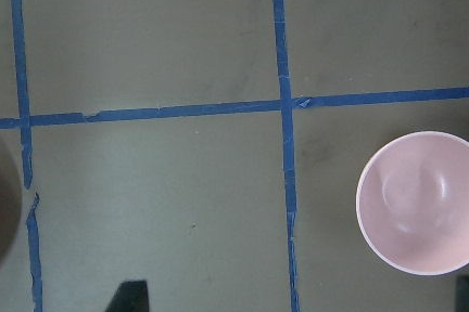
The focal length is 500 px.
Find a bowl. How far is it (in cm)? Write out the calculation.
Location: (429, 189)
Edge pixels: (428, 131), (428, 274)
Span in pixels = 274 - 131 = 143 px
Actual span: about 11.9 cm
Distance = focal length * actual span / span in pixels = 500 * 11.9 / 143 = 41.6 cm
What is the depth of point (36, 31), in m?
0.462
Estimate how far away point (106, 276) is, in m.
0.470
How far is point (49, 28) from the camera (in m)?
0.461
